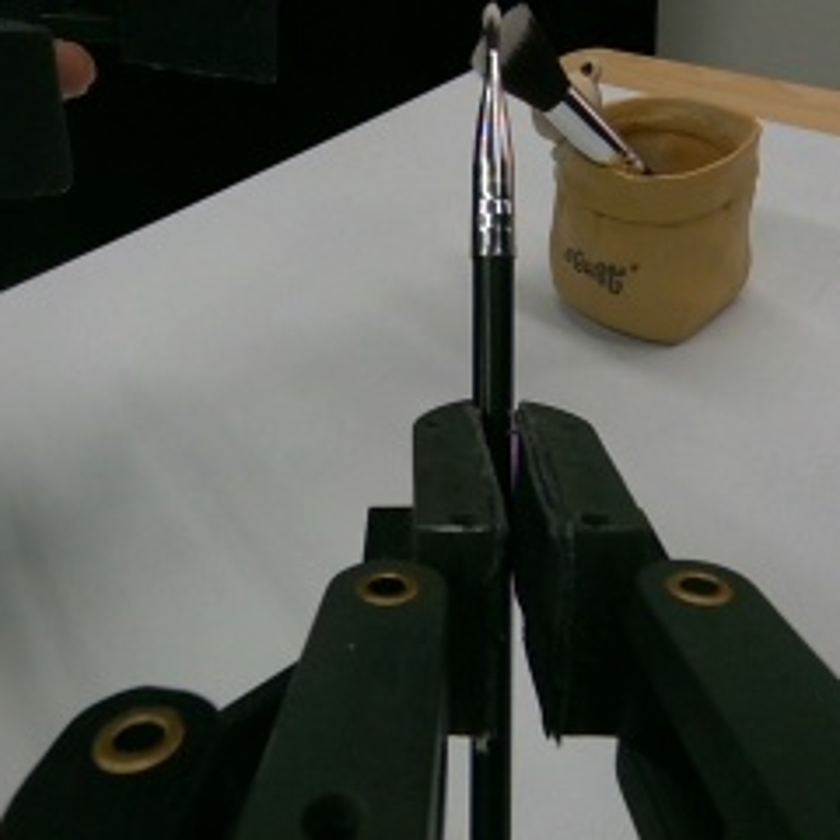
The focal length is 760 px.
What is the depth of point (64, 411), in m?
0.37
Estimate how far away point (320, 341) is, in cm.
37.2
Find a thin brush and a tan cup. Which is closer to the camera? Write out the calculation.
Thin brush: at (537, 78), depth ≈ 25.6 cm
Tan cup: at (649, 232), depth ≈ 28.8 cm
Depths: 25.6 < 28.8
Closer to the camera: thin brush
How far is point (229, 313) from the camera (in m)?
0.41
